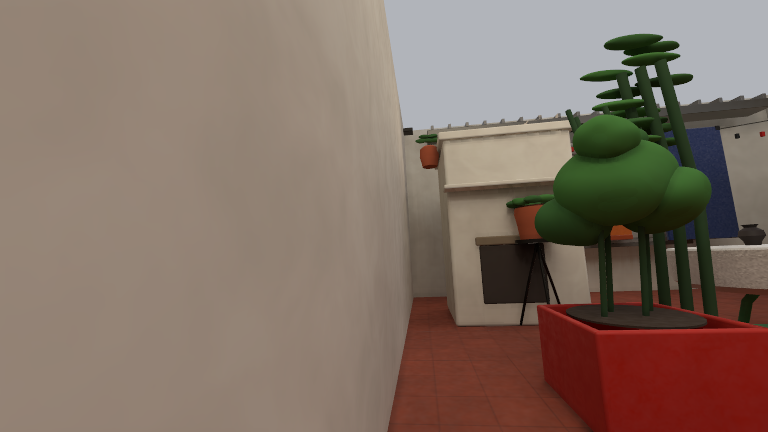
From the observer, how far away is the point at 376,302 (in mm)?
1390

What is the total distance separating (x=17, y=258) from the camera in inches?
6.64

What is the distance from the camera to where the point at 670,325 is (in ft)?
4.451

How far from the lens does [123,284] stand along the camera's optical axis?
0.227 m

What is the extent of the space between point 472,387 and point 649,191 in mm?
1462

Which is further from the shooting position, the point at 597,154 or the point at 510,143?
the point at 510,143

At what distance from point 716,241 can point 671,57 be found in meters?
5.465

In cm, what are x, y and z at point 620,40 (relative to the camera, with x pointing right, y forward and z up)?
(149.1, 189.5, 110.6)

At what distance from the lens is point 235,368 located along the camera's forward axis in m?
0.352

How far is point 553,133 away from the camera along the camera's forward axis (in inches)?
137.15

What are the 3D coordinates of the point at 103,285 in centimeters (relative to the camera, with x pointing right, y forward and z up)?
(-19.9, 21.3, -4.9)

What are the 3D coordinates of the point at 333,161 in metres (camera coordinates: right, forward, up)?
(-0.138, 0.821, 0.149)

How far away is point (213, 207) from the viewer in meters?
0.332

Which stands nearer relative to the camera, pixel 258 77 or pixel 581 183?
pixel 258 77

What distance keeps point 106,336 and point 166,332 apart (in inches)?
2.05

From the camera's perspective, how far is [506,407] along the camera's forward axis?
5.376 feet

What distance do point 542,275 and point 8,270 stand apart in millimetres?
3483

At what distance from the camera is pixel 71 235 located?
7.69 inches

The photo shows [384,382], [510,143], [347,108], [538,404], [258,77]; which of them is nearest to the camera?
[258,77]

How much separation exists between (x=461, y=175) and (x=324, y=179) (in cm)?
304.7

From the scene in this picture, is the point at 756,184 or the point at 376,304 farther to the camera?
the point at 756,184

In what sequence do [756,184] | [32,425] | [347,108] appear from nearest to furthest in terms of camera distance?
[32,425]
[347,108]
[756,184]

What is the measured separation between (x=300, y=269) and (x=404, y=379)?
72.70 inches
